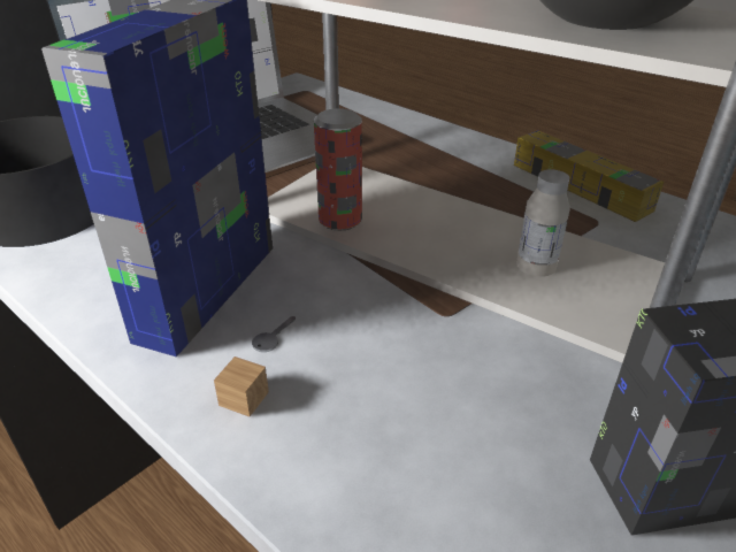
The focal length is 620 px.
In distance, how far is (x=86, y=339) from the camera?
0.61 metres

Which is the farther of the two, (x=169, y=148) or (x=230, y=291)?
(x=230, y=291)

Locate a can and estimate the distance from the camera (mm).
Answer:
(338, 168), 691 mm

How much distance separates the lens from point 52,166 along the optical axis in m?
0.70

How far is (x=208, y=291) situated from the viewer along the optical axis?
616mm

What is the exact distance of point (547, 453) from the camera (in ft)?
1.64

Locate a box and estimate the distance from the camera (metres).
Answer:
[590, 175], 0.813 metres

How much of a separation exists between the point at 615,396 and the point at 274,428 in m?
0.27

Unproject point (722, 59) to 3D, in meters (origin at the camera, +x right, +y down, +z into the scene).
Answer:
(0.249, -0.152, 0.438)

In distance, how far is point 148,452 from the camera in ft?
4.83

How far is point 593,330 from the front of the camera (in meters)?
0.60

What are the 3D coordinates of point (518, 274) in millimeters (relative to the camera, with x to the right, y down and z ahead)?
(163, -2, 675)

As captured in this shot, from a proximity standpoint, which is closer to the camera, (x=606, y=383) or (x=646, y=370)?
(x=646, y=370)

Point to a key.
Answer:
(269, 338)

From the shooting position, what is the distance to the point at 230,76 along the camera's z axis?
1.876ft

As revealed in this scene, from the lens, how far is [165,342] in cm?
57.9

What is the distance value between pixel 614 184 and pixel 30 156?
0.77 m

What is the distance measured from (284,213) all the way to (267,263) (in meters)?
0.09

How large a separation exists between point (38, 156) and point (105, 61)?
1.618 ft

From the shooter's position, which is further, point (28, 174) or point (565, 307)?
point (28, 174)
